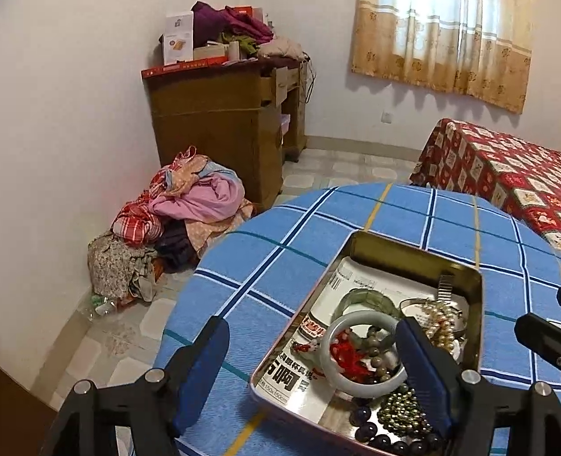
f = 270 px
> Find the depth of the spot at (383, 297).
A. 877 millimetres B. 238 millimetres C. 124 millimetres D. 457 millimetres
B.
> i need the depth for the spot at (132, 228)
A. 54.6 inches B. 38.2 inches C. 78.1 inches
B.
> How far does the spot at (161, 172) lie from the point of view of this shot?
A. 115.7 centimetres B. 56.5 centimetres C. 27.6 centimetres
A.
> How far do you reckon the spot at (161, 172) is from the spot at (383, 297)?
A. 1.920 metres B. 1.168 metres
B.
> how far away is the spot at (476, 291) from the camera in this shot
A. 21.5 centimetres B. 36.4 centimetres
A.
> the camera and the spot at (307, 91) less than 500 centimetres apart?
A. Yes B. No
A.
